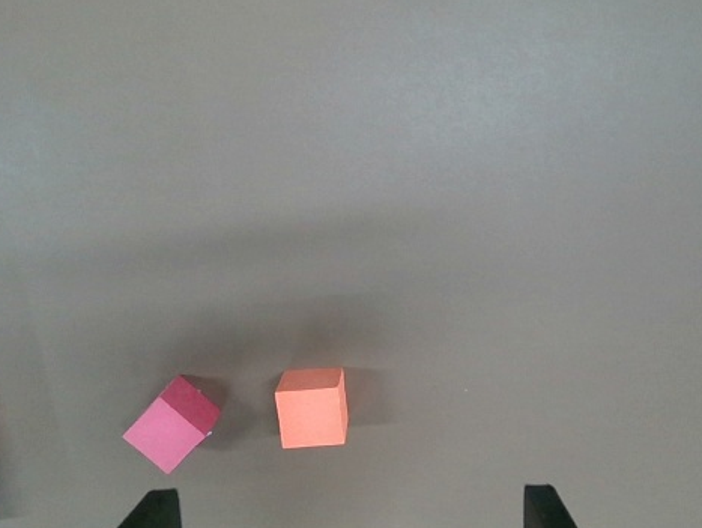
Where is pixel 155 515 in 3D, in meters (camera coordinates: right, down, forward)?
(-0.045, 0.059, 0.136)

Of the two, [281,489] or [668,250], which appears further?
[281,489]

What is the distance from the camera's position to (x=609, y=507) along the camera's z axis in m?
0.62

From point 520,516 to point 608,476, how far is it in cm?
10.7

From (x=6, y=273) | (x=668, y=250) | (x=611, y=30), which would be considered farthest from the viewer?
(x=6, y=273)

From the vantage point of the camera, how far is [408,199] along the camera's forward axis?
1.882ft

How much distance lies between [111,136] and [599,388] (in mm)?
557

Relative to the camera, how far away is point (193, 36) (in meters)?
0.56

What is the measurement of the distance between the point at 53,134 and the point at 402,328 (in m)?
0.39

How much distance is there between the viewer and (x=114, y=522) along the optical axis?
663mm

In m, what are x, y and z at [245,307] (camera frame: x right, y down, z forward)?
(-0.107, 0.045, 0.605)

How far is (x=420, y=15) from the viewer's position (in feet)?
1.77

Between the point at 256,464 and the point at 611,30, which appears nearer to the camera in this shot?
the point at 611,30

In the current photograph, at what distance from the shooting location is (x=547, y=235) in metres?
0.57

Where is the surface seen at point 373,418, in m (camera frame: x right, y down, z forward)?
(0.025, 0.167, 0.621)

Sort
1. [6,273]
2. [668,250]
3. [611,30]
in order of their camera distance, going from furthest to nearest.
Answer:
1. [6,273]
2. [668,250]
3. [611,30]

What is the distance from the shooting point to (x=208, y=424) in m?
0.59

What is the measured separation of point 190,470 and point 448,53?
1.680 ft

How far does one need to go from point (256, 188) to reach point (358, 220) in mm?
104

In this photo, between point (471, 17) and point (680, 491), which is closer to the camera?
point (471, 17)

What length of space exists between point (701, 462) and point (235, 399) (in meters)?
0.52

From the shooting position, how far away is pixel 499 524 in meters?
0.64

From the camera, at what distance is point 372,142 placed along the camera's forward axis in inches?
22.25
